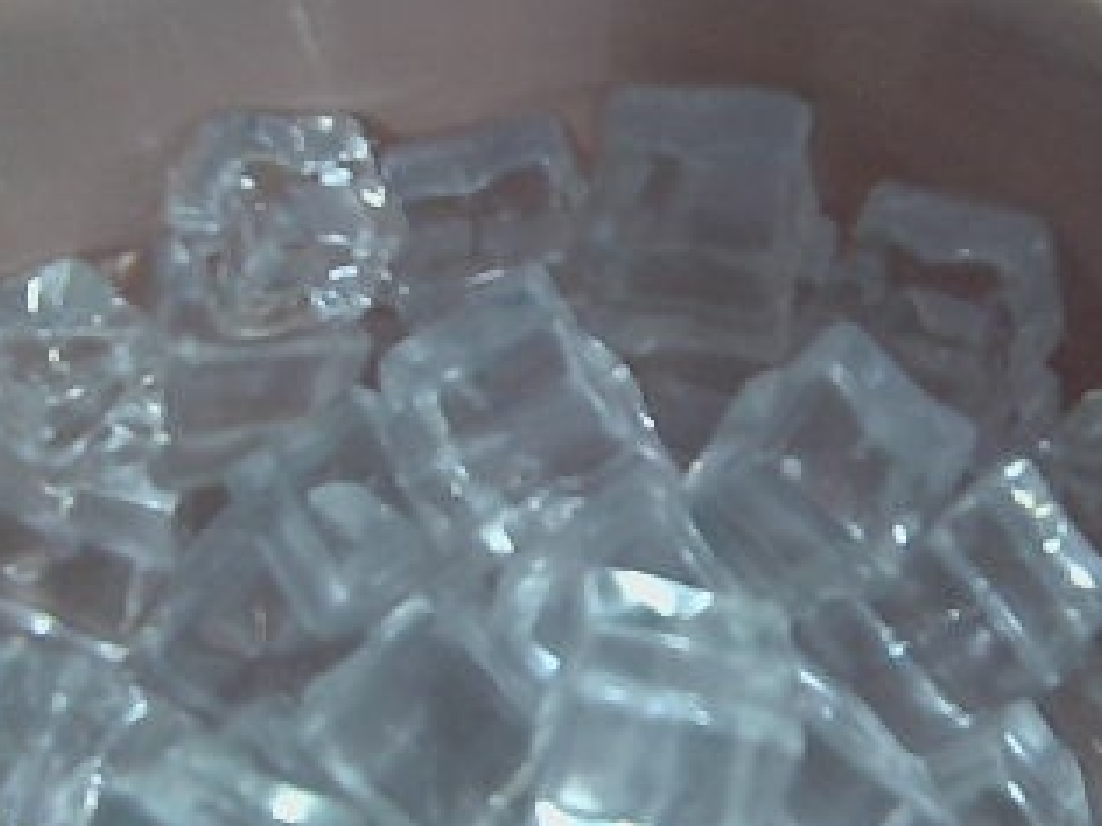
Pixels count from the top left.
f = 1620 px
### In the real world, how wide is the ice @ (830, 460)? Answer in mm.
Close to 24 millimetres.

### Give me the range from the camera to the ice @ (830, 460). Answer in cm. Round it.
I'd estimate 17 centimetres.

